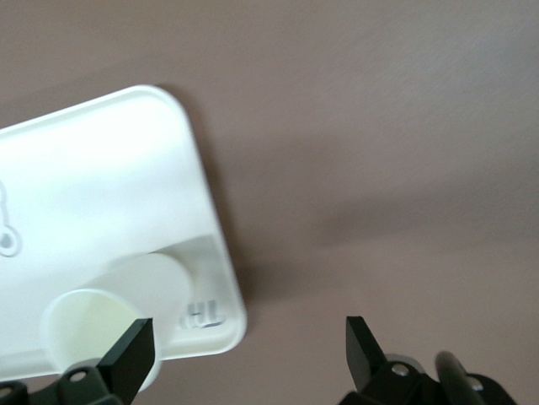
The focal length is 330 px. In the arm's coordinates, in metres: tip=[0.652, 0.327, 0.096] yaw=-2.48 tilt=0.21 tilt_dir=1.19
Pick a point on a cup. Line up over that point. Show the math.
Cup: pixel (85, 321)
Going straight down, the gripper lands at: (278, 252)
Error right in the image ≈ -0.128 m
Error up in the image ≈ -0.034 m
Image right, in the arm's axes = (cos(yaw), sin(yaw)) = (cos(-2.48), sin(-2.48)) = (-0.789, -0.614)
Image up, in the arm's axes = (-sin(yaw), cos(yaw)) = (0.614, -0.789)
Move = error right × image right + error up × image up = -0.128 × (-0.789, -0.614) + (-0.034) × (0.614, -0.789) = (0.080, 0.105) m
Target = tip + move = (0.652, 0.327) + (0.080, 0.105) = (0.732, 0.432) m
Length of the move = √(0.080² + 0.105²) = 0.132 m
Lined up before moving (within 0.02 m)? 0.132 ≥ 0.02, so no
